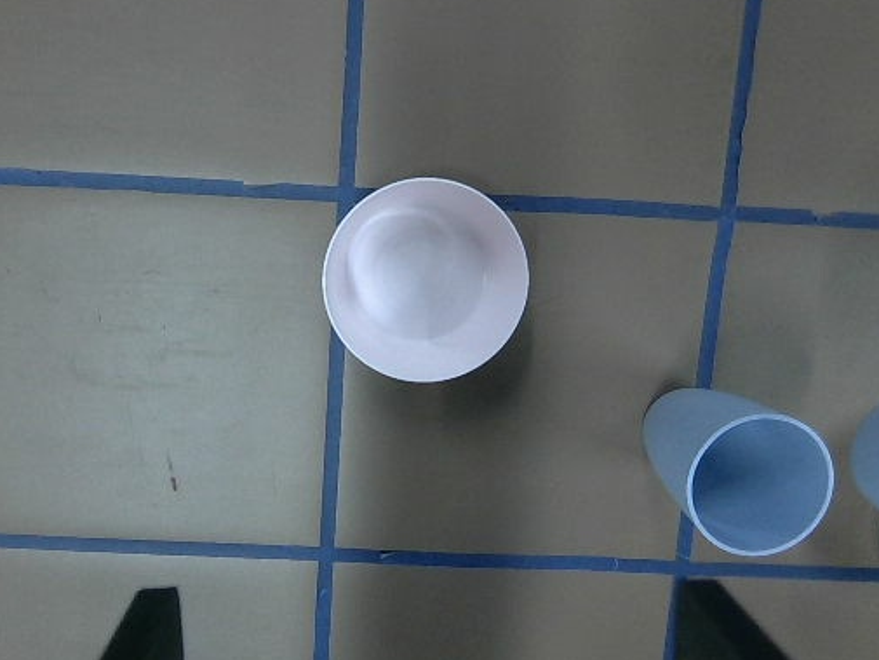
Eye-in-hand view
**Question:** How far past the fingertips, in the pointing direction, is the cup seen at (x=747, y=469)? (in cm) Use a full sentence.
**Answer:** The remaining forward travel before the fingers are even with the cup seen at (x=747, y=469) is 30.9 centimeters.

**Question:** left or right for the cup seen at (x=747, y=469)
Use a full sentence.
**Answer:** In the photo, the cup seen at (x=747, y=469) is found to the right of the gripper.

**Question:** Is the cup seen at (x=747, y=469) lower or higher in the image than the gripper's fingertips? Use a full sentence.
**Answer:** The cup seen at (x=747, y=469) is higher in the image.

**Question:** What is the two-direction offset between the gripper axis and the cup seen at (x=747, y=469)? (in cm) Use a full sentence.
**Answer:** The sideways and vertical offset from the gripper's axis to the cup seen at (x=747, y=469) is 21.6 centimeters to the right and 6.9 centimeters down.

